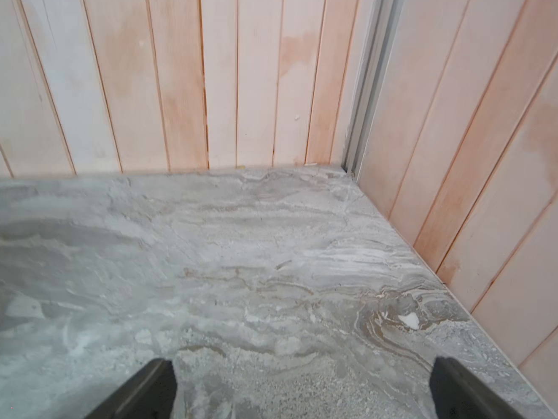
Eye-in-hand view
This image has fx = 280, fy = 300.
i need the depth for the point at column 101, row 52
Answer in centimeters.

39.7 cm

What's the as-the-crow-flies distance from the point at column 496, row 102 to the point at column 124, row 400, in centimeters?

38.7 cm

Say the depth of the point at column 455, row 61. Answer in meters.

0.338 m

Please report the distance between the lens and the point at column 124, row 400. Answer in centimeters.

7.7 cm

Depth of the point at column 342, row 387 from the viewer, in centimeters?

23.0 cm

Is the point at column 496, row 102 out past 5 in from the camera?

yes

